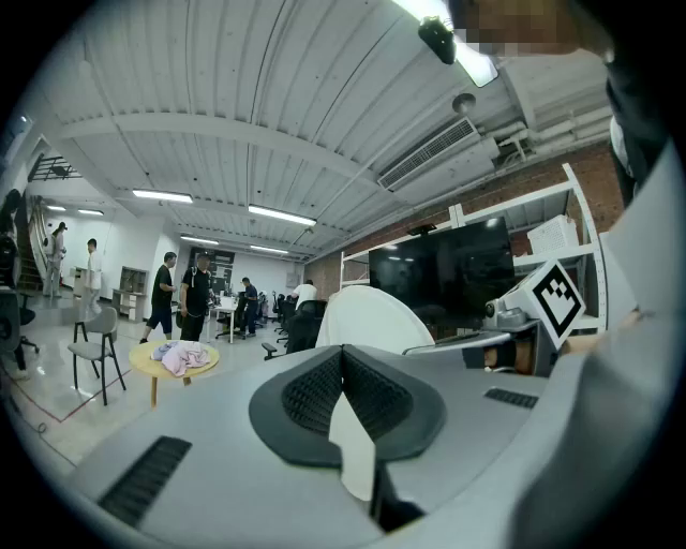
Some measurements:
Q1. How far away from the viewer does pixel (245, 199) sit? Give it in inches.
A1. 107.7 inches.

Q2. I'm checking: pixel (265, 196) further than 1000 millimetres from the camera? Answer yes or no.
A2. Yes.

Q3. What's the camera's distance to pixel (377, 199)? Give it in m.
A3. 2.668 metres.

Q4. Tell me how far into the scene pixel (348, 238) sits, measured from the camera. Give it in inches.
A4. 153.6 inches.

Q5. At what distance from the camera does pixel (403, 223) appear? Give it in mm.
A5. 2562 millimetres.

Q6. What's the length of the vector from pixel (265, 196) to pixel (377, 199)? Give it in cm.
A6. 204.2 centimetres.

